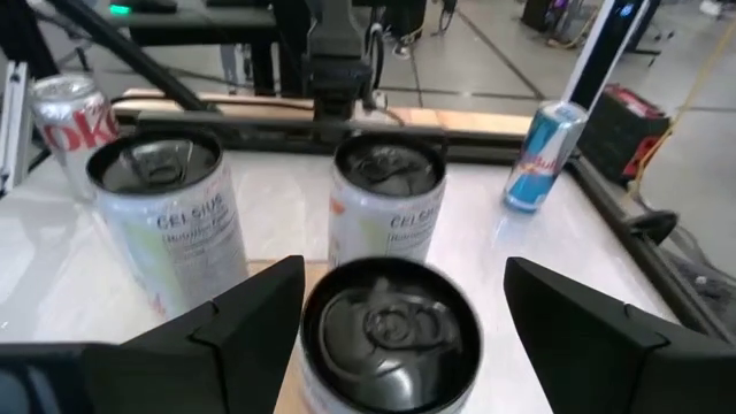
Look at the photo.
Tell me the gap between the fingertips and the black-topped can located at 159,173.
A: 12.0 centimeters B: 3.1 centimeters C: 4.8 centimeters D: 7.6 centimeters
A: 12.0 centimeters
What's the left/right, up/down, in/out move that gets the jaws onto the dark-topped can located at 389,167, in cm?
0.4 centimeters to the left, 1.1 centimeters up, 8.0 centimeters forward.
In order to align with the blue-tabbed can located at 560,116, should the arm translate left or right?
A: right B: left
A: right
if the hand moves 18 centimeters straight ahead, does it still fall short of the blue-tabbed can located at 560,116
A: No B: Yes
B: Yes
